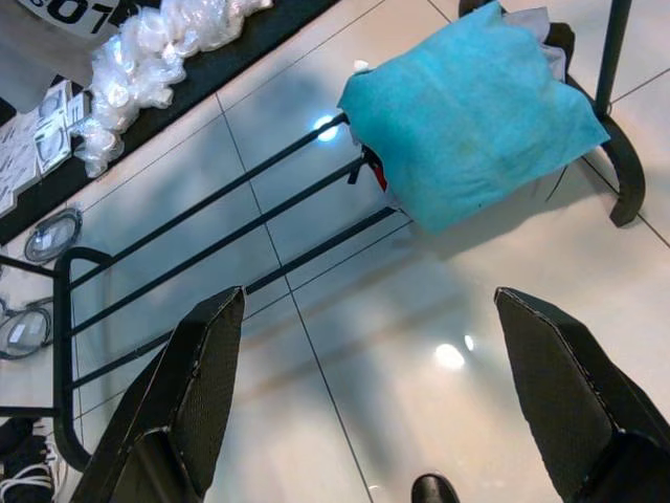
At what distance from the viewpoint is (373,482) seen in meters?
0.63

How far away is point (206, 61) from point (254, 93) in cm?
23.2

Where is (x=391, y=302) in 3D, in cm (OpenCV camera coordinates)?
(8.8, 10.1, 72.2)

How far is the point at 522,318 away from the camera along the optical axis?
10.1cm

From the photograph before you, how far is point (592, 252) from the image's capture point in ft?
2.07

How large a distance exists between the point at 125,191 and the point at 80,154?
203 millimetres

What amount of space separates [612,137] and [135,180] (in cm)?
102.6

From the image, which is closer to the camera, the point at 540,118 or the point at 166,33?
the point at 540,118

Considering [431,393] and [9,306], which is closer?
[431,393]

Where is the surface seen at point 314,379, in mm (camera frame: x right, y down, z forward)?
(-42, 234, 722)

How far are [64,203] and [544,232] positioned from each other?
1199 millimetres

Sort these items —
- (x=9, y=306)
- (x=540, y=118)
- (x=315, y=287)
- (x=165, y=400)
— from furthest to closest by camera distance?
(x=9, y=306), (x=315, y=287), (x=540, y=118), (x=165, y=400)

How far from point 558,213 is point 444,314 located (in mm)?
241

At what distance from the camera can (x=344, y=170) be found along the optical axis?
0.70 m

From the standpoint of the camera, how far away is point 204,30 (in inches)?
43.93

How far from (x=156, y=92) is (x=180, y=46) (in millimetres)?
149

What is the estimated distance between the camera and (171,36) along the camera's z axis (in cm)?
113.9

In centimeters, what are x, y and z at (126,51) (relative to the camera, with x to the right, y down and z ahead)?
(-59.3, -53.0, 116.3)

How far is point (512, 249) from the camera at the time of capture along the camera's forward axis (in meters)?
0.67

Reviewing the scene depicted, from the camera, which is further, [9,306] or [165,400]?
[9,306]

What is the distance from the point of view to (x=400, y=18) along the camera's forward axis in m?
0.93

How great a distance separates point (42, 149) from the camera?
126.2 centimetres

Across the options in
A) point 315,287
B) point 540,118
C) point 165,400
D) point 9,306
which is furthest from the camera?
point 9,306
